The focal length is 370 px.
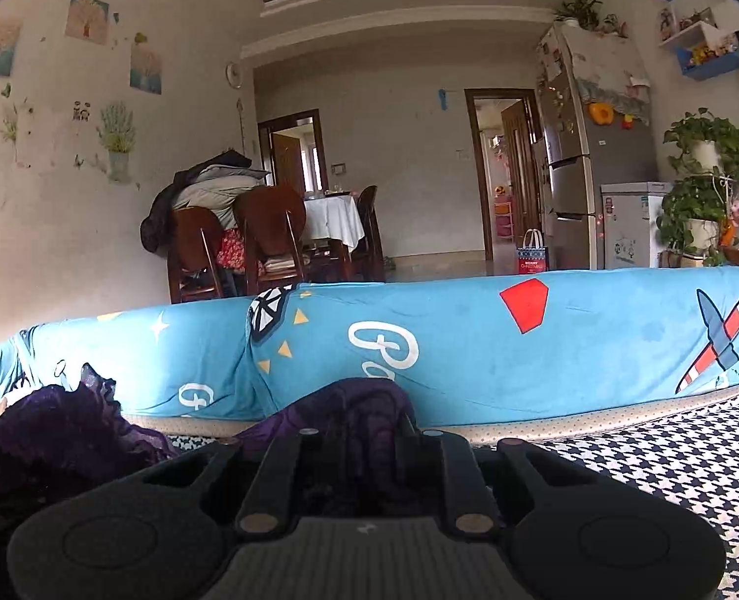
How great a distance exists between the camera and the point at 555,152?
2.159 m

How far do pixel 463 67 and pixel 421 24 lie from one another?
1.151 m

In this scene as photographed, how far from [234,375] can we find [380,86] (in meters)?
4.151

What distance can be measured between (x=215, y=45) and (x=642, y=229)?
3124 mm

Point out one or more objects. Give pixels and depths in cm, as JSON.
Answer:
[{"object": "sofa", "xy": [658, 460], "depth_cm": 26.5}]

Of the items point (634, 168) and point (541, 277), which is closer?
point (541, 277)

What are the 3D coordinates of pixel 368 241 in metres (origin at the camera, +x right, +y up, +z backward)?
(-0.006, 0.349, -2.181)

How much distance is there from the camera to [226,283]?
1.725 m

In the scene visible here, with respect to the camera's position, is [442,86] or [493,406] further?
[442,86]

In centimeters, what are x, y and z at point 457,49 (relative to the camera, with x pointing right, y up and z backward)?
(100.1, 289.1, -340.1)

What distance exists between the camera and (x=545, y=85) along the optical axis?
200.0cm

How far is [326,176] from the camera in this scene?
4.094 meters

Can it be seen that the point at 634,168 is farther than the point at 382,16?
No

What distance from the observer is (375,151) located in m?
3.939

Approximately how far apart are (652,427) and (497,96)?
435.2 centimetres

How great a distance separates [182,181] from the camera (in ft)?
4.901

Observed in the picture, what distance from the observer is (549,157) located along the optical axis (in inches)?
90.90

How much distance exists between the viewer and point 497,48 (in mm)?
3278
